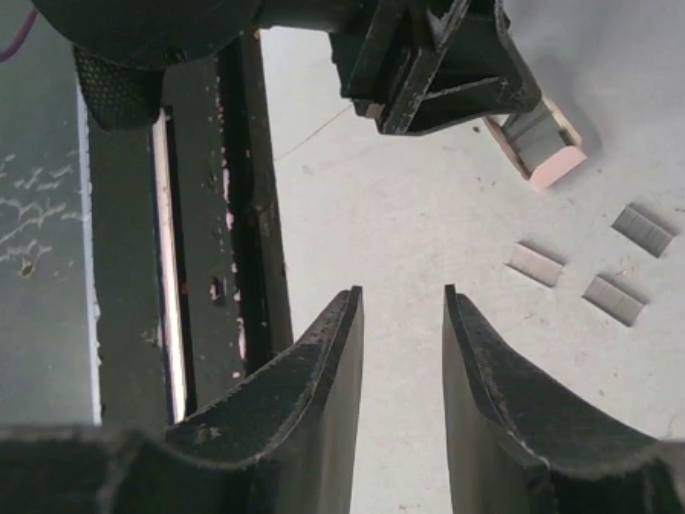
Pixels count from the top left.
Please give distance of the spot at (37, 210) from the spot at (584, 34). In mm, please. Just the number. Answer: 405
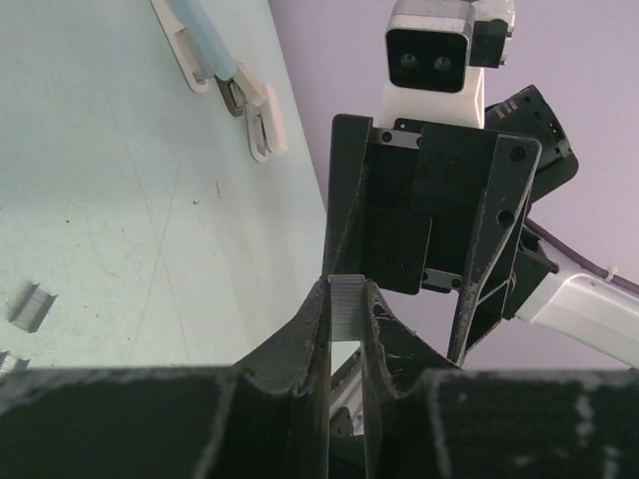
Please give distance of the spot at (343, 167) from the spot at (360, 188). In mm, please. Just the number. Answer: 15
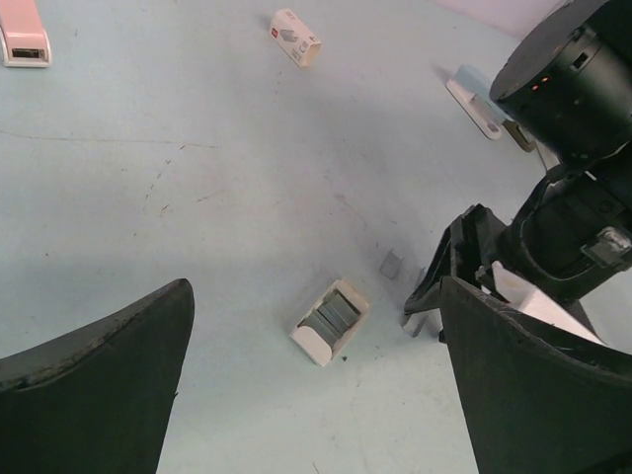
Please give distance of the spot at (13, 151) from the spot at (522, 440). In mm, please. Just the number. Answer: 304
